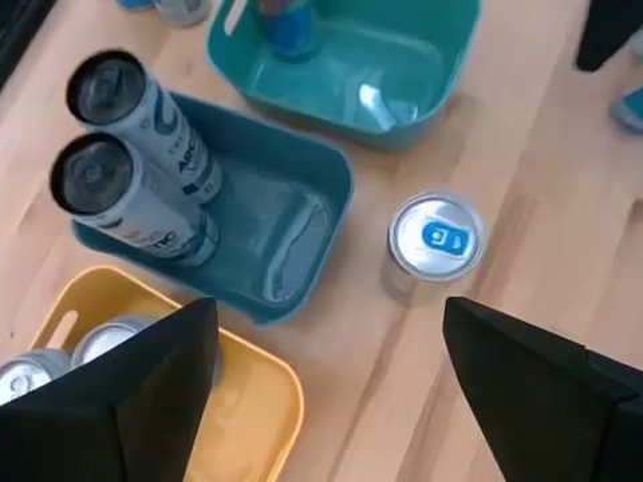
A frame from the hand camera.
Using only one horizontal arrow key, which one, right or left, walks a crosshair from the silver-and-blue soda can at <284, 20> onto the silver soda can at <40, 366>?
Left

Turned upside down, would this picture show the silver-topped soda can at <121, 105> on the gripper's left?
No

If you're looking at the silver soda can at <40, 366> in the image and want to look at the silver-and-blue soda can at <284, 20> next, which way do you shift your gaze, left or right?
Right

Suppose a fan blew on the silver-topped soda can at <121, 105> from the side that faces away from the centre of the picture. Which way would it get pushed, right or left?
Right

